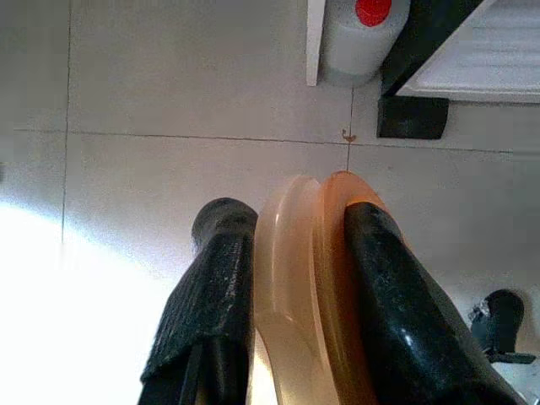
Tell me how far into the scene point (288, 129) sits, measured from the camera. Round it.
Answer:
26 inches
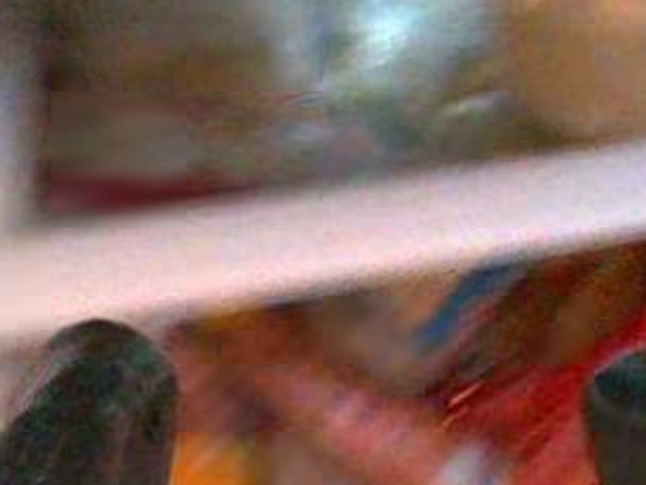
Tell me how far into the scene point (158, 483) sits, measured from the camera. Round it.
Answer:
4 inches
